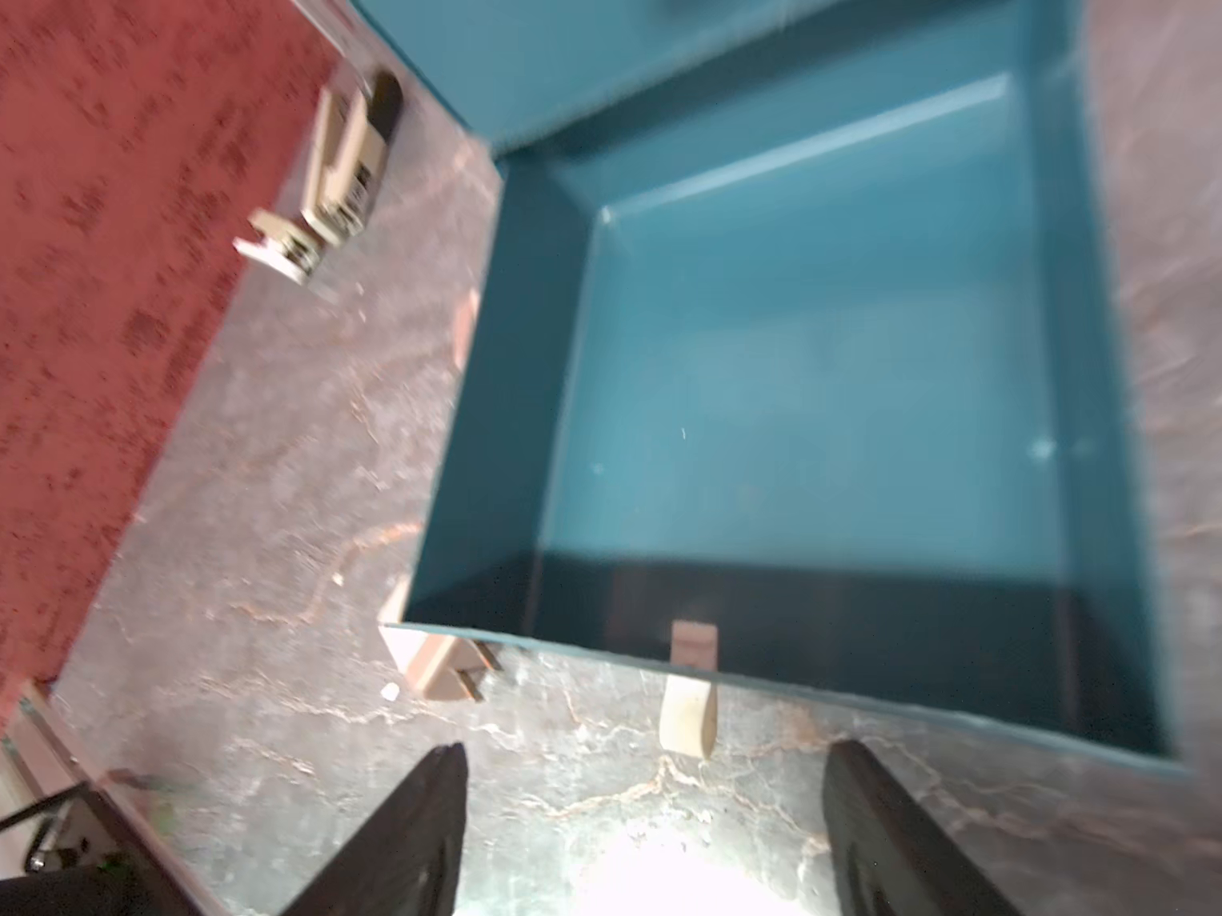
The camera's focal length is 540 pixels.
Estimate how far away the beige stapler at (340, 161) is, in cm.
44.2
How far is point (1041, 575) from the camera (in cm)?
14.2
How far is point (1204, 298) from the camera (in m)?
0.145
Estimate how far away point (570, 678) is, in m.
0.205
